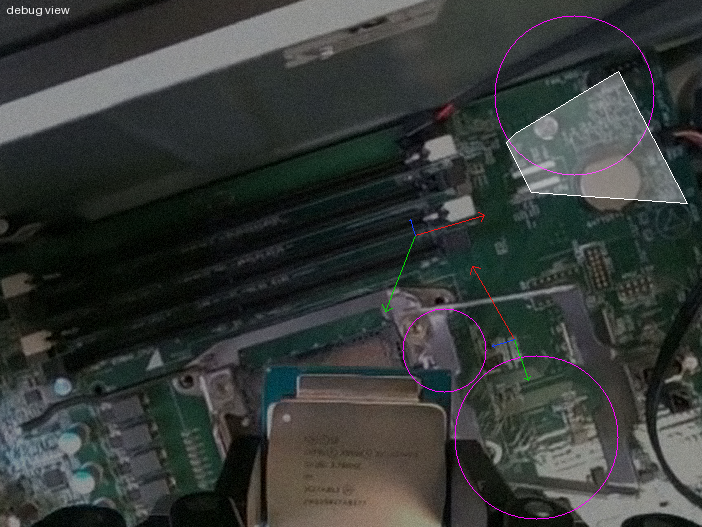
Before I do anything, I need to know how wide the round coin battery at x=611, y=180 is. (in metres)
Around 0.022 m, I'd say.
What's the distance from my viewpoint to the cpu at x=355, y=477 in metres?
Somewhere near 0.138 m.
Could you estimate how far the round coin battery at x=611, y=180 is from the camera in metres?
It's about 0.217 m away.
